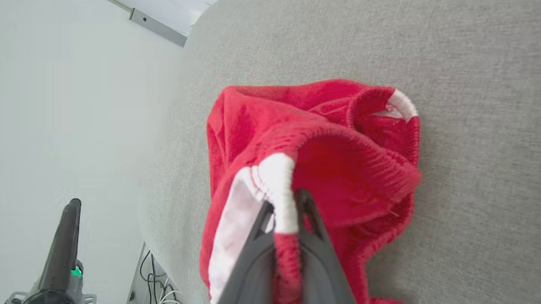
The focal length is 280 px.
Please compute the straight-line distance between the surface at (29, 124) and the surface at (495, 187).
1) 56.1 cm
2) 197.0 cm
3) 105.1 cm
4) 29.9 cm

3

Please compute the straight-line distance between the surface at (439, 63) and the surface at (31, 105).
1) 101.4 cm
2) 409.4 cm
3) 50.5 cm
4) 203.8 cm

1

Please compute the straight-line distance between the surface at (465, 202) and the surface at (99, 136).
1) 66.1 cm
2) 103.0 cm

2

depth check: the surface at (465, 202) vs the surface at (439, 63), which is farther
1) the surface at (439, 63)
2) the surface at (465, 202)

1

